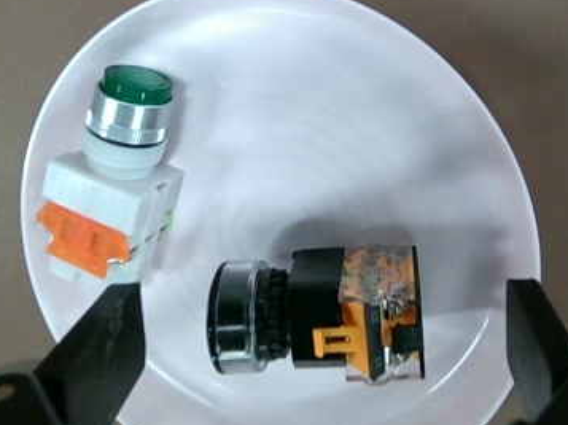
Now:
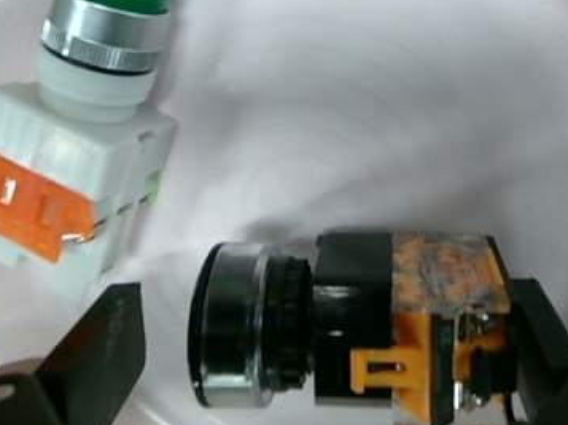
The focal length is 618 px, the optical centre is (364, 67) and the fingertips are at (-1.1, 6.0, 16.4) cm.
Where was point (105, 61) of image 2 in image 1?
[131, 139]
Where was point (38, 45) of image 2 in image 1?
[84, 127]
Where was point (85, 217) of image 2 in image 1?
[123, 246]
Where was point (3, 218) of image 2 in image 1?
[66, 249]
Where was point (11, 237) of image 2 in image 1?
[71, 262]
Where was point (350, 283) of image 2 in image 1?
[314, 285]
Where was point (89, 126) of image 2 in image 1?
[123, 183]
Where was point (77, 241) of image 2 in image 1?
[118, 262]
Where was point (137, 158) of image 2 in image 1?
[157, 202]
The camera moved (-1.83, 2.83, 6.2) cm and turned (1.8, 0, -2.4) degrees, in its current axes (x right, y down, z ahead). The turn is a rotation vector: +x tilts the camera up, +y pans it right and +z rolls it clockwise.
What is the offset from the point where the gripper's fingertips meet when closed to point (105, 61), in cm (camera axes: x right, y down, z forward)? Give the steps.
Match in image 1: (131, 139)
Lens distortion: small
Corrected for the turn = (131, 139) rotated by (-1.8, 0, 2.4) degrees = (127, 149)
Disparity in y = 149 - 61 = 88 px
Pixels from centre = 149 - 67 = 82 px
Depth = (focal length × move down - pixels from centre × move ahead) / disparity = (618 × 2.83 - 82 × 6.2) / 88 = (1748.94 - 508.4) / 88 = 1240.54 / 88 = 14.1 cm
Right of the camera = (x - centre x) × depth / focal length = (105 - 364) × 14.1 / 618 = -5.9 cm
Down from the camera = (y - centre y) × depth / focal length = (61 - 67) × 14.1 / 618 = -0.1 cm
Offset = (right, down, depth) - fingertips = (-5.9, -0.1, 14.1) - (-1.1, 6.0, 16.4) = (-4.8, -6.1, -2.3) cm
Between the fingers? no
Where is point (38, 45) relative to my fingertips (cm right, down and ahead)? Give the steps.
Match in image 1: (84, 127)
Lens distortion: small
Corrected for the turn = (84, 127) rotated by (-1.8, 0, 2.4) degrees = (80, 135)
Disparity in y = 135 - 45 = 90 px
Pixels from centre = 135 - 67 = 68 px
Depth = (focal length × move down - pixels from centre × move ahead) / disparity = (618 × 2.83 - 68 × 6.2) / 90 = (1748.94 - 421.6) / 90 = 1327.34 / 90 = 14.7 cm
Right of the camera = (x - centre x) × depth / focal length = (38 - 364) × 14.7 / 618 = -7.8 cm
Down from the camera = (y - centre y) × depth / focal length = (45 - 67) × 14.7 / 618 = -0.5 cm
Offset = (right, down, depth) - fingertips = (-7.8, -0.5, 14.7) - (-1.1, 6.0, 16.4) = (-6.7, -6.5, -1.7) cm
Between the fingers? no
